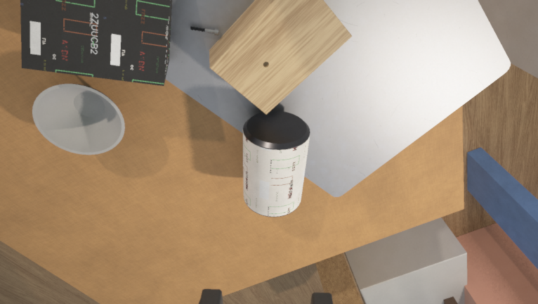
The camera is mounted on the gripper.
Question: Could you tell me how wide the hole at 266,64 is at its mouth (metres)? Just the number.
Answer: 0.006

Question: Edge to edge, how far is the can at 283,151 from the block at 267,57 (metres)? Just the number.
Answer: 0.020

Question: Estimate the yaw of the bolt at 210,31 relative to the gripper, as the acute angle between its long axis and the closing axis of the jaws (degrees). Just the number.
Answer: 10

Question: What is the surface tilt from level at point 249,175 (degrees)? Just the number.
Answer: 62

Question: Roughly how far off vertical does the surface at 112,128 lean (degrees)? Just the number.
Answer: 34

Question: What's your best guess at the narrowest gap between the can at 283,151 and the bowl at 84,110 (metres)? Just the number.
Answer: 0.121

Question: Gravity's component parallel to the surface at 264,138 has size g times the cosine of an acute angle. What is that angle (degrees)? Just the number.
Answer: 1

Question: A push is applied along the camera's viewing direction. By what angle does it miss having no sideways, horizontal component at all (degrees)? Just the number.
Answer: 39

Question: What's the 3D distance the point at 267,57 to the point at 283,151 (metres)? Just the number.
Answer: 0.094

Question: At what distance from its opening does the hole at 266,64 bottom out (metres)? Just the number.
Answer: 0.005

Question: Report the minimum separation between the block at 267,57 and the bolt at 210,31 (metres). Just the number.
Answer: 0.004

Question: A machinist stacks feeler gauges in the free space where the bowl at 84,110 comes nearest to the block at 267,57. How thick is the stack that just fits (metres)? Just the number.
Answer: 0.101

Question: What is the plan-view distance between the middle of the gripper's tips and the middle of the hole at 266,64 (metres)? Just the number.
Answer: 0.039

